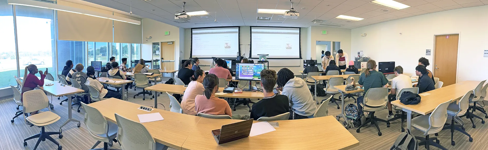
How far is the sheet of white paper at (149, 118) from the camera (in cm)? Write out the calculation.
Endpoints: (138, 119), (162, 116)
Actual size ≈ 24.4 cm
Size in the image = √((162 - 138)² + (119 - 116)²) = 24 px
Focal length ≈ 200 px
Distance from the camera = focal length · actual size / size in the image = 200 · 24.4 / 24 = 203.3 cm
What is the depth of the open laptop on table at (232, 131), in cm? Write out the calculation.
Endpoints: (212, 133), (252, 123)
Actual size ≈ 31.0 cm
Size in the image = √((252 - 212)² + (133 - 123)²) = 41 px
Distance from the camera = focal length · actual size / size in the image = 200 · 31.0 / 41 = 151.2 cm
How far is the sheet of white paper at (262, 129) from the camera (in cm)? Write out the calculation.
Endpoints: (249, 135), (275, 129)
Actual size ≈ 23.9 cm
Size in the image = √((275 - 249)² + (135 - 129)²) = 27 px
Distance from the camera = focal length · actual size / size in the image = 200 · 23.9 / 27 = 177.0 cm
